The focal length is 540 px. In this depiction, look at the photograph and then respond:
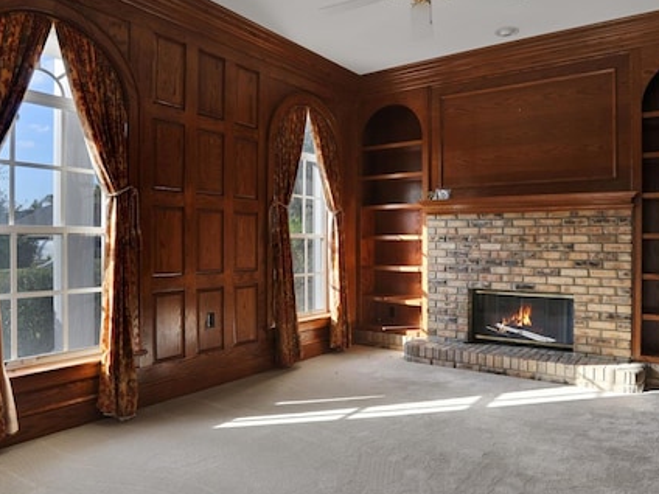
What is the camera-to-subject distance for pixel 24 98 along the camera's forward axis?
11.1ft

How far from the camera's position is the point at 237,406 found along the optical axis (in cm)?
393

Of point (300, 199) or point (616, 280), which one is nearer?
point (616, 280)

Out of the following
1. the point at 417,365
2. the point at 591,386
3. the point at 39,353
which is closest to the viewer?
the point at 39,353

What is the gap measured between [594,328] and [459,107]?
254 centimetres

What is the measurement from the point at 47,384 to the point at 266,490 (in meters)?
1.69

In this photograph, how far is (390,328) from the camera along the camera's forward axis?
602cm

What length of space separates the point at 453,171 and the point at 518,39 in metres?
1.39

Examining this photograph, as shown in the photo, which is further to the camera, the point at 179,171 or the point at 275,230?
the point at 275,230

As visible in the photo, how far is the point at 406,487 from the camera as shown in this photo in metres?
2.60

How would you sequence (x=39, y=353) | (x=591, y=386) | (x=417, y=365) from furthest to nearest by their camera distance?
(x=417, y=365) → (x=591, y=386) → (x=39, y=353)

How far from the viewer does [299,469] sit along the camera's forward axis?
2.83 meters

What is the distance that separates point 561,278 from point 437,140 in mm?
1922

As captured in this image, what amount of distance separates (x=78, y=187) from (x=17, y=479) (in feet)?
6.32

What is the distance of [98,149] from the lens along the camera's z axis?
367 cm

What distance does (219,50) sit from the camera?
14.9 feet

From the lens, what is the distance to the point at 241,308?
4.77 metres

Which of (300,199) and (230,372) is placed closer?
(230,372)

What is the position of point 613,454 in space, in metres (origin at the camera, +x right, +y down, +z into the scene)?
(1.60, 1.17, 2.94)

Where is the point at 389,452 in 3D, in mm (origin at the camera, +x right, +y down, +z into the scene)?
(343, 1170, 3029)

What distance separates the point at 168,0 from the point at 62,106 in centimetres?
108

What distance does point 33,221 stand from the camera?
358 cm

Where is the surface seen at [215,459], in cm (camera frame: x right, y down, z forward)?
(-62, 116, 297)
